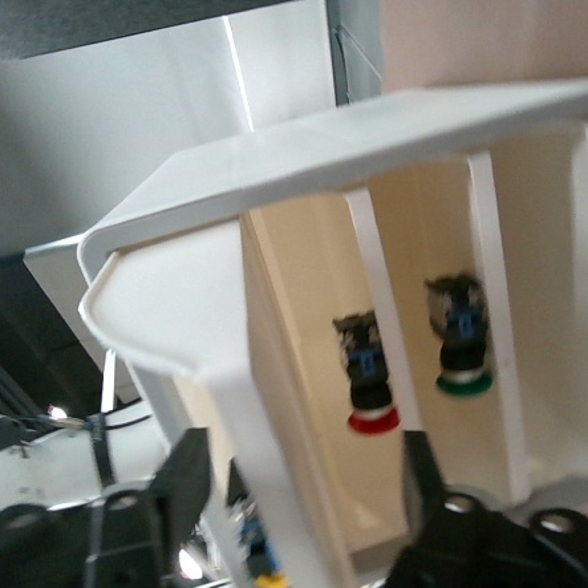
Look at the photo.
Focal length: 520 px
Fingertips to the green-capped button located at x=465, y=381: how far in mm? 204 mm
Is the gripper more to the left than the red-capped located at x=372, y=418 is? Yes
How far forward of the tool tip is the red-capped located at x=372, y=418, along the tool axis in mm? 181 mm
